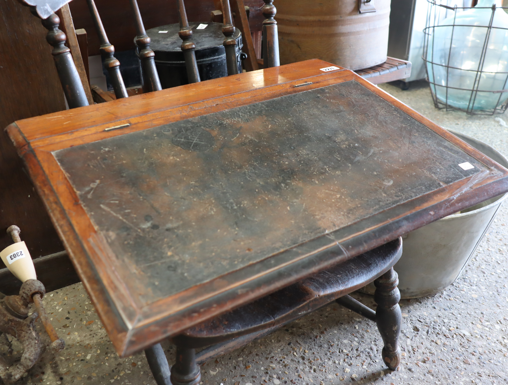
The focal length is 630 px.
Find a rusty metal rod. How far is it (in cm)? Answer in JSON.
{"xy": [47, 324], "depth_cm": 115.7}
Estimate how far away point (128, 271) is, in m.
0.887
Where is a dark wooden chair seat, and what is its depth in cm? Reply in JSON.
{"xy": [295, 297], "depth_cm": 108.2}
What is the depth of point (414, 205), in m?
1.032
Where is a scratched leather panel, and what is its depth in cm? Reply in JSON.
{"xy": [252, 182], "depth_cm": 104.5}
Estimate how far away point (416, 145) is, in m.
1.163
